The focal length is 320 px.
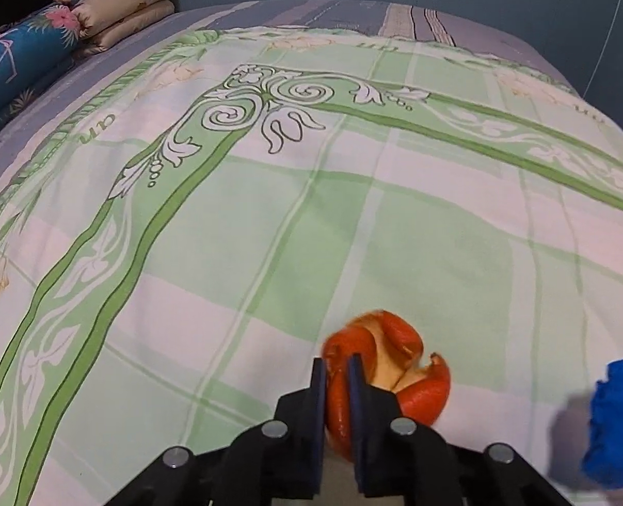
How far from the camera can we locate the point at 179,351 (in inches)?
6.14

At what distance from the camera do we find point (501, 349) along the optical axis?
0.15 meters

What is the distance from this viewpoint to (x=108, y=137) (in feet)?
0.98

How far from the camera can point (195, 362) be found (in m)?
0.15

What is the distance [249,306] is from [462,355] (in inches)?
4.69

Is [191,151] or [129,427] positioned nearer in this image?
[129,427]

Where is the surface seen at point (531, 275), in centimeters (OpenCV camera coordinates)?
(14.5, 1.1, 17.4)

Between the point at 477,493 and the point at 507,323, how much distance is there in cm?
12.8

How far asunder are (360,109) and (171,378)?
0.28m

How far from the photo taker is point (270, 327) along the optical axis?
163 millimetres

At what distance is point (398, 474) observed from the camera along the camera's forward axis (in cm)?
6.0

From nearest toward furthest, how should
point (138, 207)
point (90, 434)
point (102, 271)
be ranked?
point (90, 434)
point (102, 271)
point (138, 207)

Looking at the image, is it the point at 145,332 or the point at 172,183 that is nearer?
the point at 145,332

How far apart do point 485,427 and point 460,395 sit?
2.2cm

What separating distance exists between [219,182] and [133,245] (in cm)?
8.0

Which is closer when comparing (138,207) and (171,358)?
(171,358)

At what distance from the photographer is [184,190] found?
0.23 m

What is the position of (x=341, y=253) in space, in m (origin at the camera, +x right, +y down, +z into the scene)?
(0.018, 0.000, 0.189)

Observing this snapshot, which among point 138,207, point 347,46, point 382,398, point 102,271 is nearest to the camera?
point 382,398

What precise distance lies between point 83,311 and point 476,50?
33.59 inches

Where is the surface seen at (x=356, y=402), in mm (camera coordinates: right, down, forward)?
(13, 45, 88)

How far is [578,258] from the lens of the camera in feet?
0.59

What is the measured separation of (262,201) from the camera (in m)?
0.22
